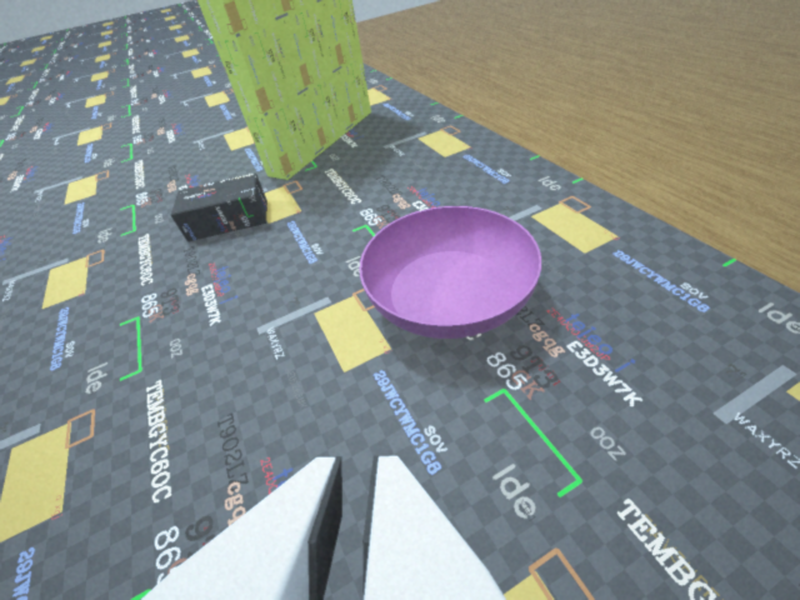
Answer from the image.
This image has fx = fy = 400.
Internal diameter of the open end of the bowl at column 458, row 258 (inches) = 3.6 in
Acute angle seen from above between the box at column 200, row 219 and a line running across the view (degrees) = 13°
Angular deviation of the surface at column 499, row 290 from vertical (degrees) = 90°
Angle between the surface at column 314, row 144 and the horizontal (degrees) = 90°
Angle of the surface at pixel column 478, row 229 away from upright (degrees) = 27°
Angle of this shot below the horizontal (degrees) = 46°
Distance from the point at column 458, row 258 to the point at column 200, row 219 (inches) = 7.6 in
